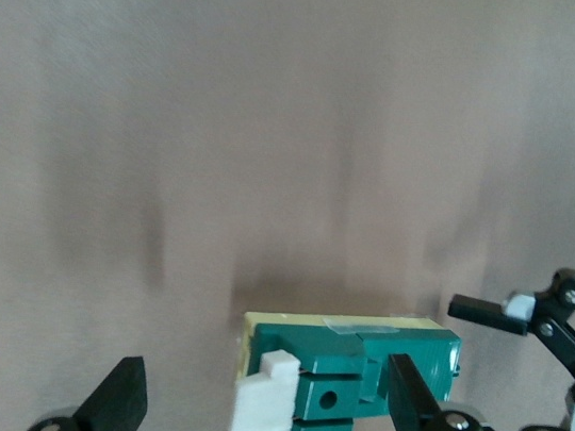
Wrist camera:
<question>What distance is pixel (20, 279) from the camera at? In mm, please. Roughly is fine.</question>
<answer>176 mm</answer>
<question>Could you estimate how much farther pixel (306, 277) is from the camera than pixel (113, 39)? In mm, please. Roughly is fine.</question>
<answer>49 mm</answer>
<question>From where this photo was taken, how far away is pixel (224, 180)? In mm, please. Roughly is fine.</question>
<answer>198 mm</answer>
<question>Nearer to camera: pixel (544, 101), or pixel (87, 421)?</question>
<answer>Pixel (87, 421)</answer>
